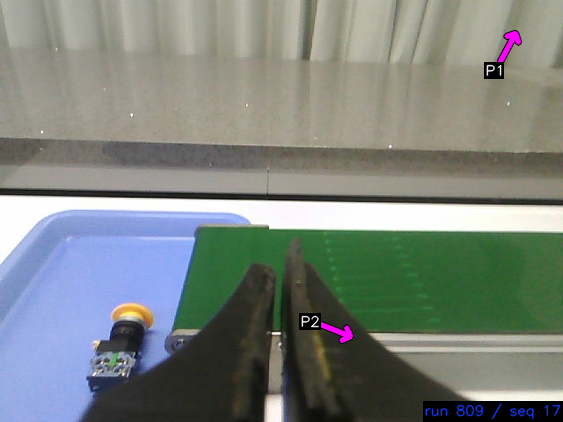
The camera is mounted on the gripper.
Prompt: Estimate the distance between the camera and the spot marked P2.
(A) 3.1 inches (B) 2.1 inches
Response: (A)

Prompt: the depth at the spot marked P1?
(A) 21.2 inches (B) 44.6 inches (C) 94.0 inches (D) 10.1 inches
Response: (B)

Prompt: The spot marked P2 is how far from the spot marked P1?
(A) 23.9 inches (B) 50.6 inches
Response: (B)

